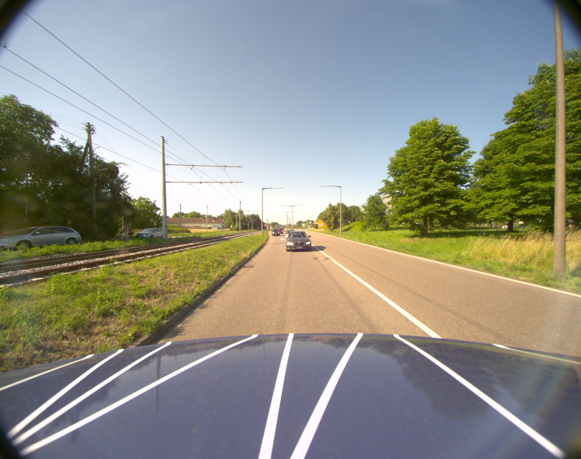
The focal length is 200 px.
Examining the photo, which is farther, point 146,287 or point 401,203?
point 401,203

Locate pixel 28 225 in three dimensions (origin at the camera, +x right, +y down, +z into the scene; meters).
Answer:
(-22.31, -0.50, 17.27)

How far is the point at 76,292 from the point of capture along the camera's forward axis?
3726 millimetres

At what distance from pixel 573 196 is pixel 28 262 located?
2585cm

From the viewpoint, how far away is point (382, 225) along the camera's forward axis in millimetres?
49158

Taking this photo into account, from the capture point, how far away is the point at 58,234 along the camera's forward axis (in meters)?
14.8

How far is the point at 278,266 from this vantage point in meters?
9.43

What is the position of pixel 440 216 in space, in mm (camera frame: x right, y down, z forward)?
(12105, -1229, 16583)

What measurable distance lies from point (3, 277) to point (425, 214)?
2213 centimetres

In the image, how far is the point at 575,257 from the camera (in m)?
6.45

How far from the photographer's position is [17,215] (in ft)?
53.9

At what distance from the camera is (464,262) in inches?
351

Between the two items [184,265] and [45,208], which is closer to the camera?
[184,265]

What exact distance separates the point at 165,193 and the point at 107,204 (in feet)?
24.1

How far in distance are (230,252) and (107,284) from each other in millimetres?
7042

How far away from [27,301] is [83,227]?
22.5 meters

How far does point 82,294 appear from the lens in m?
3.71

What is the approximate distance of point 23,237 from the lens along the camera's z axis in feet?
42.7

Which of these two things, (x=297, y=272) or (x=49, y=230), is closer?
(x=297, y=272)

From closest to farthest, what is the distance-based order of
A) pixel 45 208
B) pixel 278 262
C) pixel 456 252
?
pixel 278 262, pixel 456 252, pixel 45 208

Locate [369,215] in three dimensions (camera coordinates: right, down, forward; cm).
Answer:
(1955, -405, 5117)

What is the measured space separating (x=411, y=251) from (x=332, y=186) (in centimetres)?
2478

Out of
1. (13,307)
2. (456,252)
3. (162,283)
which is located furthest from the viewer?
(456,252)
